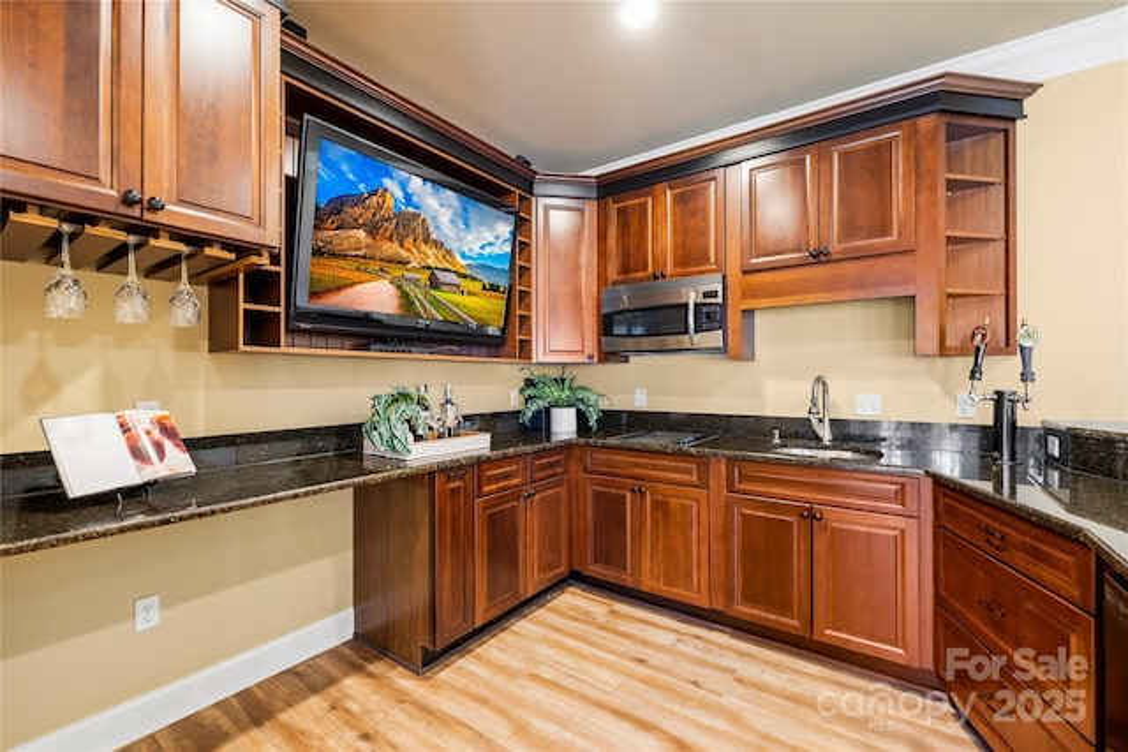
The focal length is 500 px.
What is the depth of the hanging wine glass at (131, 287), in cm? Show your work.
Endpoints: (132, 235), (132, 325)
Actual size: about 27.4 cm
Size in the image = 325 - 235 = 90 px
Depth = focal length * actual size / size in the image = 500 * 27.4 / 90 = 152.2 cm
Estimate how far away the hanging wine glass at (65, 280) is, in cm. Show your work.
Endpoints: (64, 222), (64, 319)
Actual size: about 27.2 cm
Size in the image = 319 - 222 = 97 px
Depth = focal length * actual size / size in the image = 500 * 27.2 / 97 = 140.2 cm
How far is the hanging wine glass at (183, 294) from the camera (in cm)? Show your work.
Endpoints: (185, 252), (184, 328)
Actual size: about 25.1 cm
Size in the image = sqrt((185 - 184)^2 + (328 - 252)^2) = 76 px
Depth = focal length * actual size / size in the image = 500 * 25.1 / 76 = 165.1 cm
